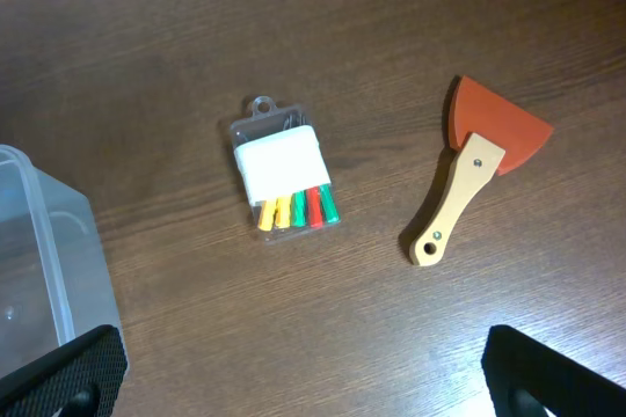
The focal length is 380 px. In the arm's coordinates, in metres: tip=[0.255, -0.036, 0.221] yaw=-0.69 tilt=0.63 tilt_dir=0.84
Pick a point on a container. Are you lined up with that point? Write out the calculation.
Container: at (21, 291)
Where the gripper would land if it went straight down: (292, 302)
Error right in the image ~ -0.233 m
Error up in the image ~ 0.007 m
Image right, in the arm's axes = (cos(yaw), sin(yaw)) = (cos(-0.69), sin(-0.69)) = (0.771, -0.637)
Image up, in the arm's axes = (-sin(yaw), cos(yaw)) = (0.637, 0.771)
Move = error right * image right + error up * image up = -0.233 * (0.771, -0.637) + 0.007 * (0.637, 0.771) = (-0.175, 0.154) m
Goal = tip + move = (0.255, -0.036) + (-0.175, 0.154) = (0.080, 0.118) m
Length of the move = sqrt((-0.175)**2 + 0.154**2) = 0.233 m
Lined up (within 0.02 m)? 0.233 >= 0.02, so no
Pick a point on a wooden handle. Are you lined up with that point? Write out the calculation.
Wooden handle: at (475, 163)
Where the gripper would land if it went straight down: (292, 302)
Error right in the image ~ 0.161 m
Error up in the image ~ 0.120 m
Image right, in the arm's axes = (cos(yaw), sin(yaw)) = (cos(-0.69), sin(-0.69)) = (0.771, -0.637)
Image up, in the arm's axes = (-sin(yaw), cos(yaw)) = (0.637, 0.771)
Move = error right * image right + error up * image up = 0.161 * (0.771, -0.637) + 0.120 * (0.637, 0.771) = (0.201, -0.010) m
Goal = tip + move = (0.255, -0.036) + (0.201, -0.010) = (0.456, -0.046) m
Length of the move = sqrt(0.201**2 + (-0.010)**2) = 0.201 m
Lined up (within 0.02 m)? 0.201 >= 0.02, so no
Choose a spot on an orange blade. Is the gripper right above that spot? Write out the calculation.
Orange blade: at (485, 115)
Where the gripper would land if it went straight down: (292, 302)
Error right in the image ~ 0.177 m
Error up in the image ~ 0.169 m
Image right, in the arm's axes = (cos(yaw), sin(yaw)) = (cos(-0.69), sin(-0.69)) = (0.771, -0.637)
Image up, in the arm's axes = (-sin(yaw), cos(yaw)) = (0.637, 0.771)
Move = error right * image right + error up * image up = 0.177 * (0.771, -0.637) + 0.169 * (0.637, 0.771) = (0.244, 0.018) m
Goal = tip + move = (0.255, -0.036) + (0.244, 0.018) = (0.499, -0.018) m
Length of the move = sqrt(0.244**2 + 0.018**2) = 0.245 m
Lined up (within 0.02 m)? 0.245 >= 0.02, so no
